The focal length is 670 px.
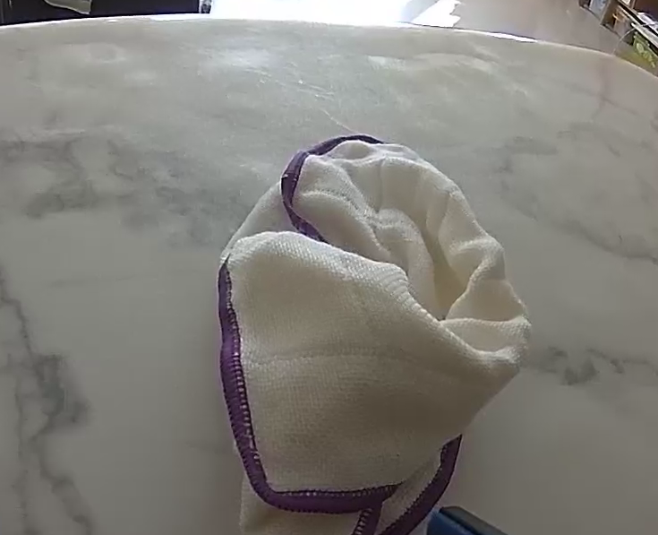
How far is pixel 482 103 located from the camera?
0.402 meters

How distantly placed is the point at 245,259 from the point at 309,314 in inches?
1.48

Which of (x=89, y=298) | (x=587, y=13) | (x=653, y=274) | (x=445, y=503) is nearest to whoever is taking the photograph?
(x=445, y=503)

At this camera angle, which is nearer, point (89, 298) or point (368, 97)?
point (89, 298)

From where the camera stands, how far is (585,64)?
1.608 feet

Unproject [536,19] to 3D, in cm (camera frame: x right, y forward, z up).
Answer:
(96.1, 275.7, 112.0)

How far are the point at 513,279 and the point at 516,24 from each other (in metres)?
2.677

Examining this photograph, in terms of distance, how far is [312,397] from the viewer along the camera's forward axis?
0.176 meters

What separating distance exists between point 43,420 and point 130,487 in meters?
0.039

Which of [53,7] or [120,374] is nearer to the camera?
[120,374]

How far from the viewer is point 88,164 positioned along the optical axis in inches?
11.96

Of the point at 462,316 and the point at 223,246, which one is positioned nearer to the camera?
the point at 462,316

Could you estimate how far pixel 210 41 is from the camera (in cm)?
41.4

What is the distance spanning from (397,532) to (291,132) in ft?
0.719

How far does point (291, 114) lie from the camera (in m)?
0.357

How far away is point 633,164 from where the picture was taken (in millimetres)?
387

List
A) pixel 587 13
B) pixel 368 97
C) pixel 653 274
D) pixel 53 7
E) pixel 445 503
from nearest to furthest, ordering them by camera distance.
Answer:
pixel 445 503
pixel 653 274
pixel 368 97
pixel 53 7
pixel 587 13

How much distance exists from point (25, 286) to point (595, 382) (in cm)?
23.1

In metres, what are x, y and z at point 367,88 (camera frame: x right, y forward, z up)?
(0.025, 0.393, 0.108)

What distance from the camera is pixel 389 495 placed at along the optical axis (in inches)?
7.29

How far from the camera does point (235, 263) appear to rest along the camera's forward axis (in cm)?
21.8

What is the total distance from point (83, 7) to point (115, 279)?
3.068 feet

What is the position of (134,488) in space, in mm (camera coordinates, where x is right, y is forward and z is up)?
(-59, 189, -67)
